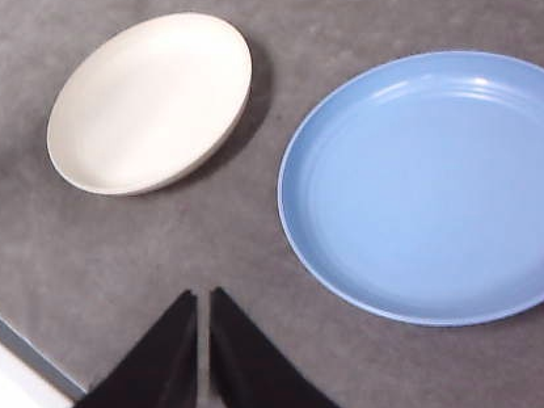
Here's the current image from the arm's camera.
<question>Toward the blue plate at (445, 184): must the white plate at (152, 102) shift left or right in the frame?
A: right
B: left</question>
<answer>A</answer>
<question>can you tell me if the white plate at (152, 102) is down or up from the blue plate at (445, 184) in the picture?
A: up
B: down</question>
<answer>A</answer>
